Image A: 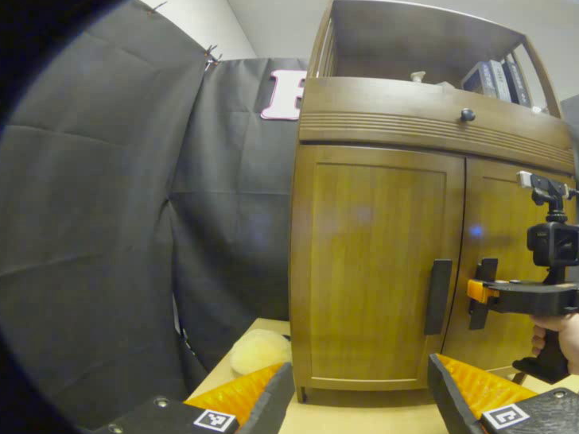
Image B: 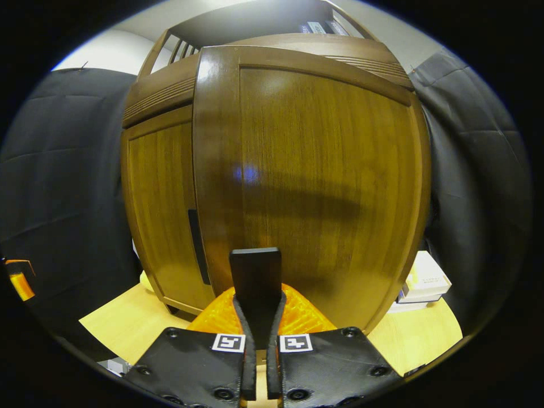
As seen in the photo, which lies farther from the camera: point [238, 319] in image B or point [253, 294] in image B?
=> My answer is point [253, 294] in image B.
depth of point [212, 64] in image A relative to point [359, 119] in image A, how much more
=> About 0.669 meters.
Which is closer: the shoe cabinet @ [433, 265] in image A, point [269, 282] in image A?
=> Going with the shoe cabinet @ [433, 265] in image A.
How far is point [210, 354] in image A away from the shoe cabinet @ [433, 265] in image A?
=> Close to 1.048 meters.
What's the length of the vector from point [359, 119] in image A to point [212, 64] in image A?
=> Straight line: 1.136 meters.
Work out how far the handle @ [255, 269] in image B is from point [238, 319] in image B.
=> Somewhere around 0.037 meters.
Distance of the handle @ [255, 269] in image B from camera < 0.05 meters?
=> No
